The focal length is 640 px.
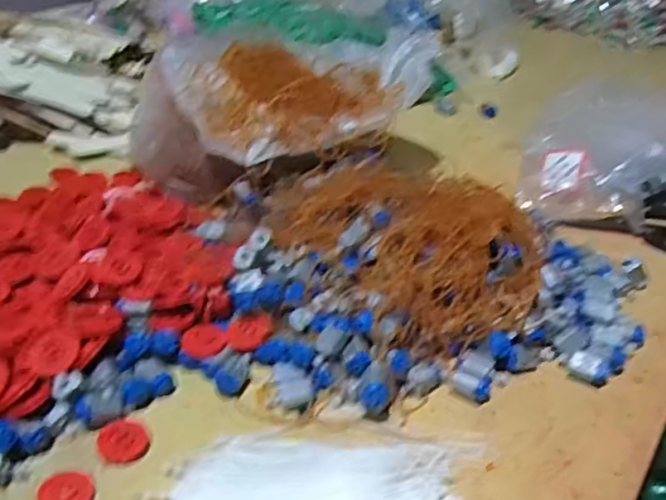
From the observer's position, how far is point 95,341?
44.3 cm

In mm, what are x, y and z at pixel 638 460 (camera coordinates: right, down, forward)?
(199, 137, 418)

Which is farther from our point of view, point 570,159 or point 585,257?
point 570,159

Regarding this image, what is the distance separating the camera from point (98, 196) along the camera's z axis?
0.65 metres

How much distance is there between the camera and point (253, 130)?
604mm

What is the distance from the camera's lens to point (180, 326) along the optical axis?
487mm

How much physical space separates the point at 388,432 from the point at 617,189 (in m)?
0.37

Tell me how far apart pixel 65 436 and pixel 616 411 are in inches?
14.88

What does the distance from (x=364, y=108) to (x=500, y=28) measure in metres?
0.57

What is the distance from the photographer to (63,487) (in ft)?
1.28

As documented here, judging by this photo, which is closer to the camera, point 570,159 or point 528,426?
point 528,426

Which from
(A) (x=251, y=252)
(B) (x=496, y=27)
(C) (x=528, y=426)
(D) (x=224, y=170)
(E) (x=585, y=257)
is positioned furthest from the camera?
(B) (x=496, y=27)

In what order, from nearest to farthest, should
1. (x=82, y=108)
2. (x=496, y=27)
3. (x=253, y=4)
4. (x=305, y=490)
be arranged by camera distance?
(x=305, y=490)
(x=82, y=108)
(x=253, y=4)
(x=496, y=27)

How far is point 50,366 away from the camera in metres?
0.42

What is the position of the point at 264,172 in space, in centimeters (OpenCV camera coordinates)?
(-6.4, -7.2, 59.9)

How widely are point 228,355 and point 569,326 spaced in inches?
10.26

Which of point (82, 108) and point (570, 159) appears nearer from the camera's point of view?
point (570, 159)

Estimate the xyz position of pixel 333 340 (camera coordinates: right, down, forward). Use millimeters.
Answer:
(0, 64, 450)

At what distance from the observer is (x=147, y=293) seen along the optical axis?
500 millimetres

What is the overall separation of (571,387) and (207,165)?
0.39 metres

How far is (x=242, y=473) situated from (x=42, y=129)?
1.739 ft

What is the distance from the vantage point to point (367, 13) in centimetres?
103.6

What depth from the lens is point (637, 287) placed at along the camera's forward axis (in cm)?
56.6
